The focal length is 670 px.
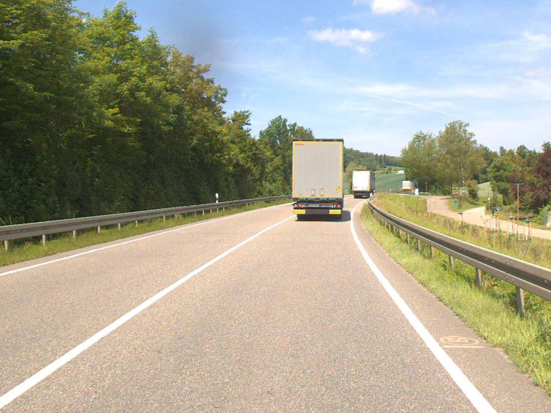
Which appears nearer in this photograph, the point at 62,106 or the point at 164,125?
the point at 62,106

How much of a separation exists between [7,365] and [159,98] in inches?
1112

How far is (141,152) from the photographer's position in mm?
36068

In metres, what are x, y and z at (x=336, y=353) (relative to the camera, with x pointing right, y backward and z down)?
(0.59, -6.39, 1.34)

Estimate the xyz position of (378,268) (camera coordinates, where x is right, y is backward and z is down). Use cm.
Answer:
(207, -1337, 119)

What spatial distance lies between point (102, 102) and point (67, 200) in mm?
6212

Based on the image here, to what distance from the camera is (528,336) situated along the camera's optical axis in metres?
6.42

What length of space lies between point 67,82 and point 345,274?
19098 millimetres

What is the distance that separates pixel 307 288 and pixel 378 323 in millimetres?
2788

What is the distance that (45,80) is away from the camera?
23.3m

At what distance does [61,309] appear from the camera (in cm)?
886

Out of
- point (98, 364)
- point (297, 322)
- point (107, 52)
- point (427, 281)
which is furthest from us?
point (107, 52)

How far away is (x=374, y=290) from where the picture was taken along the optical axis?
10384mm

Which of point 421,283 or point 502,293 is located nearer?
point 502,293

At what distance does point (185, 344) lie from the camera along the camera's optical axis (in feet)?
22.6

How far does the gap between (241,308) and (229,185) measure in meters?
51.5

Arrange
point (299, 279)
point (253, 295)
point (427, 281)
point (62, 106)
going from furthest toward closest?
point (62, 106)
point (299, 279)
point (427, 281)
point (253, 295)

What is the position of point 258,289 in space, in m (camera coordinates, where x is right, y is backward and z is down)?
(-0.27, -10.55, 1.24)

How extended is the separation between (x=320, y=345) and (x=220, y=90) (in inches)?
1728

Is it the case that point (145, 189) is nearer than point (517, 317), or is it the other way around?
point (517, 317)

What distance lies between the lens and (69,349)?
21.8ft

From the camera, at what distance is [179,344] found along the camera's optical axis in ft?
22.5

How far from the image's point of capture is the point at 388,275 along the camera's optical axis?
12.2 meters
